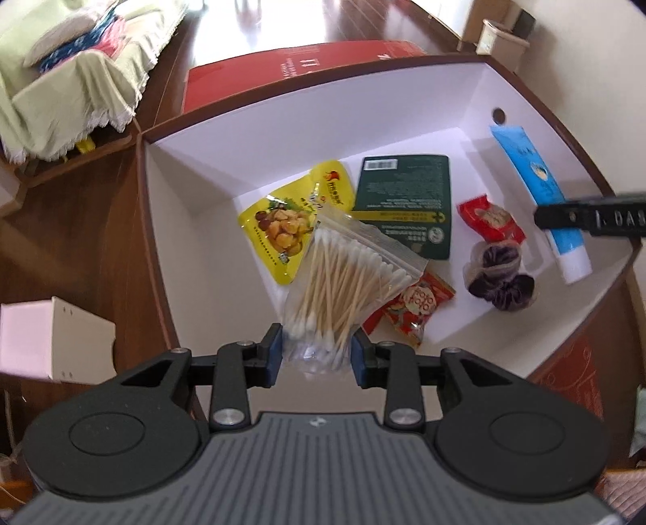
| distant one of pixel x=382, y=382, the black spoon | No black spoon visible. |
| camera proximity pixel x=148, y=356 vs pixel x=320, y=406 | pixel x=320, y=406 |
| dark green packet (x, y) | x=404, y=202 |
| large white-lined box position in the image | x=283, y=116 |
